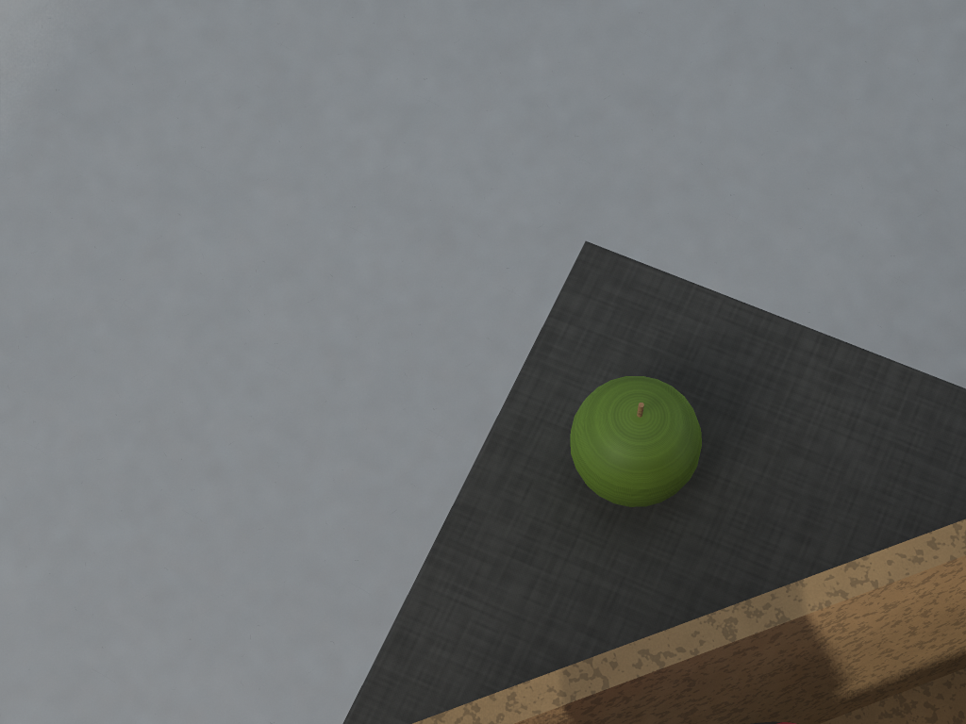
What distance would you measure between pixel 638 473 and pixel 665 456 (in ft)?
0.05

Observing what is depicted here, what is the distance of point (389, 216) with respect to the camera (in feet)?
6.12

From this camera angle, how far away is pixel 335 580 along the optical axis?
67.18 inches

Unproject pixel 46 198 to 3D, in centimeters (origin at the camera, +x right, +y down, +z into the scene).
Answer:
(-38.7, -14.5, 187.2)

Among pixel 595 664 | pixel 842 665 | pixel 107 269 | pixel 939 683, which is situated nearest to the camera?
pixel 595 664

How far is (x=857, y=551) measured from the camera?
970mm

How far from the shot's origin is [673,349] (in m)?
1.02

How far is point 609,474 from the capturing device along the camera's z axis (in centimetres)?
94.3

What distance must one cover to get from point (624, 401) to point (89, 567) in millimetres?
869

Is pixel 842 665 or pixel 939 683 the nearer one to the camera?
pixel 842 665

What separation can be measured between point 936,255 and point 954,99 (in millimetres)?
167

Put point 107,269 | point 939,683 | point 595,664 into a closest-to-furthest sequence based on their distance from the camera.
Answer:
point 595,664 < point 939,683 < point 107,269

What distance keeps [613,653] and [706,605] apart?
0.645 ft

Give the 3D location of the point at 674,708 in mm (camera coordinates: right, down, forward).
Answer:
(74, 134, 819)

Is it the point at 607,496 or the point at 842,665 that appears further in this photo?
the point at 607,496

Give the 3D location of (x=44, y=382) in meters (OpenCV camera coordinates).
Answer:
(-0.371, 0.017, 1.789)

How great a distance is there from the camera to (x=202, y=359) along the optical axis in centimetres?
179.8

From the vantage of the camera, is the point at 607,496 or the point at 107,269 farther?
the point at 107,269

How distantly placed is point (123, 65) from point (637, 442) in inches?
44.13

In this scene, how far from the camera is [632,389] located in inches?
37.37

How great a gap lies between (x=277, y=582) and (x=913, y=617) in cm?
93.7

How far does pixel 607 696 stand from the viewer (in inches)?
30.37

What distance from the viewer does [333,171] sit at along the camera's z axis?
1.89 metres
